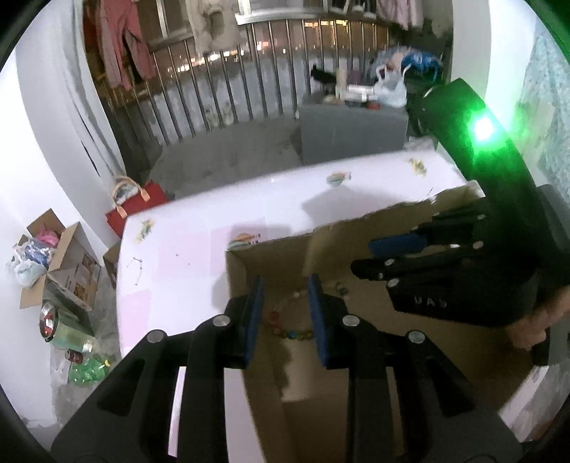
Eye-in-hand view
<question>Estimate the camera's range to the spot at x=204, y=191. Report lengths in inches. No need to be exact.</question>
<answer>The camera is 51 in from the spot at x=204, y=191.</answer>
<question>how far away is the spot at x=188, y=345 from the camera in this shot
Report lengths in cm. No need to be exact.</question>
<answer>About 7 cm.</answer>
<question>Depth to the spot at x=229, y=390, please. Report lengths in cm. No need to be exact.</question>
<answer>About 19 cm from the camera.</answer>
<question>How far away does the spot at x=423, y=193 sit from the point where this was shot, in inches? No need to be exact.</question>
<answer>The depth is 14 in.</answer>
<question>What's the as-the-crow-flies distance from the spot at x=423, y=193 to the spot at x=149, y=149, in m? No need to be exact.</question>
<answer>Straight line: 2.16 m.</answer>
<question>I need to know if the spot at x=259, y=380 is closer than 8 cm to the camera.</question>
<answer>No.</answer>
